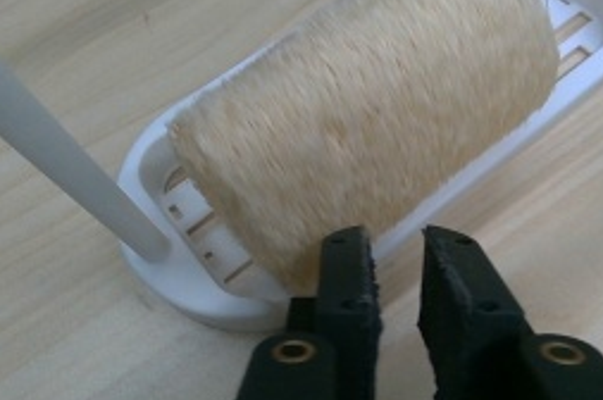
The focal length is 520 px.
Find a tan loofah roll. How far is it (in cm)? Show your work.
Pixel: (320, 144)
Opposite edges: (312, 17), (442, 179)
Size in the image = √((442 − 312)² + (179 − 17)²) = 208 px
True size ≈ 4.5 cm
Depth = focal length × true size / size in the image = 520 × 4.5 / 208 = 11.2 cm
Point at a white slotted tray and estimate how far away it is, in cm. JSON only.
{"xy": [208, 279], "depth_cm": 12.1}
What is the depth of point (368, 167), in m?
0.111
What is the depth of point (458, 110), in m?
0.112
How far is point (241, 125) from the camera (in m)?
0.103
